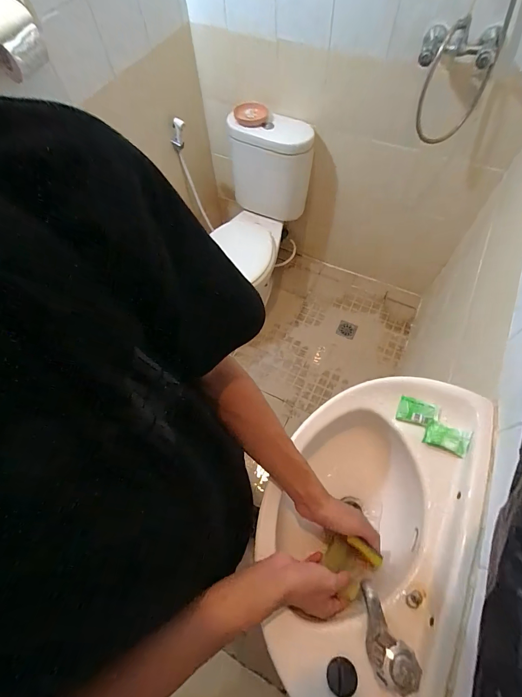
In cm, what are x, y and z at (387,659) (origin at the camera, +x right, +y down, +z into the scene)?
(14.6, 35.7, 37.4)

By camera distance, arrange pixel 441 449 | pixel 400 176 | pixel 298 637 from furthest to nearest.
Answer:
pixel 400 176 → pixel 441 449 → pixel 298 637

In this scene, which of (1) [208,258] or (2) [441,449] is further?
(2) [441,449]

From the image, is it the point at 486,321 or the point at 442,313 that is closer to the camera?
the point at 486,321

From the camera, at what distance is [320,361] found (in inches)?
67.79

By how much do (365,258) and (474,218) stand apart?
0.636 meters

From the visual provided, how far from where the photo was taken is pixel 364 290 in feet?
6.275

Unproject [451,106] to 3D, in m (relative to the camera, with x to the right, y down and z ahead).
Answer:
(0.607, -0.769, 1.041)

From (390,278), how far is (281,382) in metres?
0.996

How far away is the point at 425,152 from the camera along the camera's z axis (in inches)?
49.27

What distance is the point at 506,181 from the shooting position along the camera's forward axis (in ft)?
4.149

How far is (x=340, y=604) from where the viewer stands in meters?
0.494

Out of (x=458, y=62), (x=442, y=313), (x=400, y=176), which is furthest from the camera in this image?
(x=442, y=313)

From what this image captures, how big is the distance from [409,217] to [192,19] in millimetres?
1315

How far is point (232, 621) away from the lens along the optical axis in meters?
0.392

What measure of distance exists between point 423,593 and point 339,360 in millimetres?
1319

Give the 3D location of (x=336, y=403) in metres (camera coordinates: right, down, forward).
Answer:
(0.139, 0.100, 0.599)

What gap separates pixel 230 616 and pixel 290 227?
6.749 ft

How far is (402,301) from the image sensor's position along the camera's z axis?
185.1 centimetres

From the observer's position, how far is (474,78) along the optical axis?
107.2 cm

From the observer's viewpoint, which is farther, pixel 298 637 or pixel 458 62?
pixel 458 62

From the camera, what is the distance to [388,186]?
152.7 centimetres

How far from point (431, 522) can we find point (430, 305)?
5.510 ft
